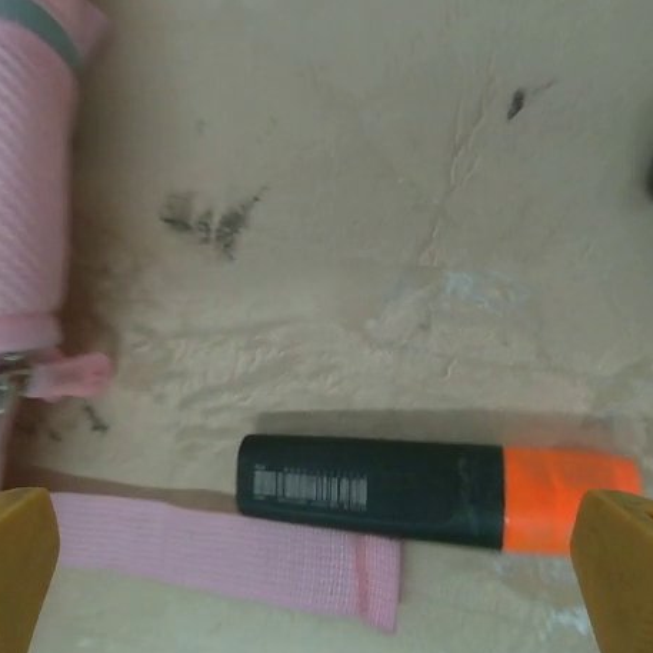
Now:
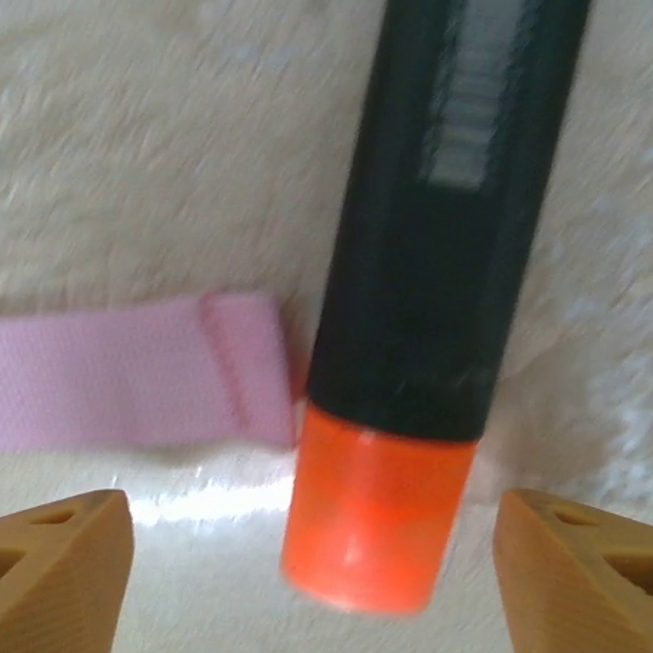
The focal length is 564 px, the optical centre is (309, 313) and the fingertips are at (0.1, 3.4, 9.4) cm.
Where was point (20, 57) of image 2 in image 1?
[272, 333]
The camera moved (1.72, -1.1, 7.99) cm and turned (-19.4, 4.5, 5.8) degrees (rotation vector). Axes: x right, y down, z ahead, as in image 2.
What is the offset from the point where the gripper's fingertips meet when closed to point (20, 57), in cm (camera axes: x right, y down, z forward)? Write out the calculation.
Same point in image 1: (272, 333)
Lens distortion: small
Without the rotation = (272, 333) rotated by (19.4, -4.5, -5.8) degrees = (216, 142)
Parallax in x = 216 − 20 = 196 px
Pixels from centre = 216 − 309 = -93 px
Depth = (focal length × move right − pixels from centre × move ahead) ÷ parallax = (564 × 1.72 − (-93) × 7.99) ÷ 196 = (970.08 − (-743.07)) ÷ 196 = 1713.15 ÷ 196 = 8.7 cm
Right of the camera = (x − centre x) × depth ÷ focal length = (20 − 309) × 8.7 ÷ 564 = -4.5 cm
Down from the camera = (y − centre y) × depth ÷ focal length = (57 − 313) × 8.7 ÷ 564 = -3.9 cm
Offset = (right, down, depth) − fingertips = (-4.5, -3.9, 8.7) − (0.1, 3.4, 9.4) = (-4.6, -7.3, -0.7) cm
Between the fingers? no
